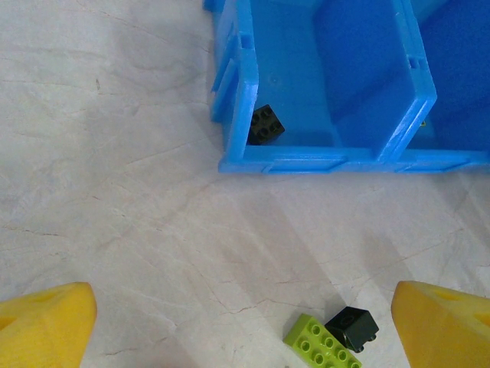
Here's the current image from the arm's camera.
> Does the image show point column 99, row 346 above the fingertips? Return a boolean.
false
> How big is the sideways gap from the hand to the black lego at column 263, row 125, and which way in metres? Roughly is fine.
right: 0.02 m
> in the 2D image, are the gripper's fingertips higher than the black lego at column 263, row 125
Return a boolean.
false
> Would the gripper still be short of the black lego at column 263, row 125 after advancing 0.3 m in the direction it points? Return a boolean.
false
